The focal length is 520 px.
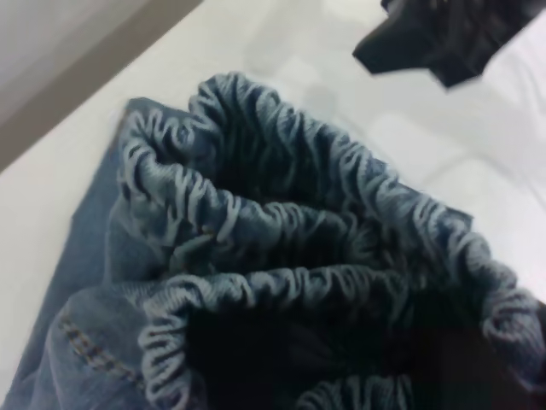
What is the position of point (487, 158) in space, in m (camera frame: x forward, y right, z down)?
(0.444, 0.176, -0.044)

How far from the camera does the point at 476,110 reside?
0.454 metres

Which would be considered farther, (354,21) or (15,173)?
(354,21)

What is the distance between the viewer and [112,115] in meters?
0.367

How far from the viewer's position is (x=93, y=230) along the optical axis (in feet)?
1.093

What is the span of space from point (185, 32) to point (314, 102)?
11.2 centimetres

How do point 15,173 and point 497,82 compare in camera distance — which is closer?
point 15,173

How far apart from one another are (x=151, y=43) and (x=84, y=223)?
14.8 cm

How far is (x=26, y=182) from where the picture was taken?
0.339 meters

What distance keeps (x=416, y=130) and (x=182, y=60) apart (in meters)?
0.195

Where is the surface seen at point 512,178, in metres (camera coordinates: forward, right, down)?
(0.445, 0.197, -0.027)

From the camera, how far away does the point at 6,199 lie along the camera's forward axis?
0.333 metres

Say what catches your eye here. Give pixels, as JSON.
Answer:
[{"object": "gathered waistband", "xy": [281, 222]}]

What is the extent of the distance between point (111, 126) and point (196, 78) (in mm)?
73

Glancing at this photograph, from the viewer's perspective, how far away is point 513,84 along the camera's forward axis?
47.3 centimetres

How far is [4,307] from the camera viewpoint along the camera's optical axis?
315 millimetres

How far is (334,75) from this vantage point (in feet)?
1.393
